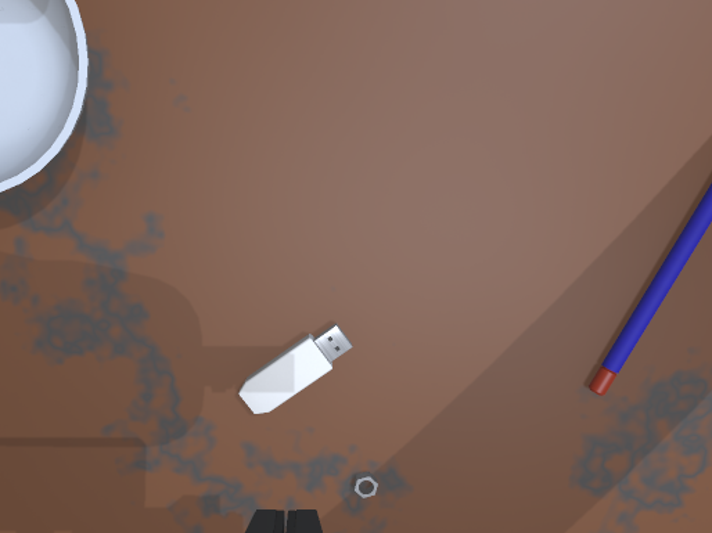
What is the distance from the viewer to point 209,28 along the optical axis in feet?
0.74

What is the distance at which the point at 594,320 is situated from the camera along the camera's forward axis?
0.26 metres

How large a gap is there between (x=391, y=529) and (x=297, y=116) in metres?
0.19

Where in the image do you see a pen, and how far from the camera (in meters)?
[669,270], 0.246 meters

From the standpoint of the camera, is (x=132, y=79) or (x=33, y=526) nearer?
(x=132, y=79)

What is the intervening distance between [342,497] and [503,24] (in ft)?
0.70

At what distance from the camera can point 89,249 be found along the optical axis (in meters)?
0.24

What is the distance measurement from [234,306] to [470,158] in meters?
0.12

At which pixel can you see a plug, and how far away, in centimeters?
[294,370], 24.2 centimeters

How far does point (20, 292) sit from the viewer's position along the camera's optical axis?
0.24 metres

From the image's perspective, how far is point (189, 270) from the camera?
9.47 inches

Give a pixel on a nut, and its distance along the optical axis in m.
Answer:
[367,490], 0.260 m

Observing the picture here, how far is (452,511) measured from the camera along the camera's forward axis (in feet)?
0.87

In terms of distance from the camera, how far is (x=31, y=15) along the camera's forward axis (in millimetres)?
217

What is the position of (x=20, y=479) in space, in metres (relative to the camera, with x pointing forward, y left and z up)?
(0.251, 0.154, -0.098)

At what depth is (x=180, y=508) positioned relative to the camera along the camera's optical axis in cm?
25.8

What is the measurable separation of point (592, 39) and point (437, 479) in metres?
0.20

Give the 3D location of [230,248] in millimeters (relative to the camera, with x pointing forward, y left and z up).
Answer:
(240, 53, 8)
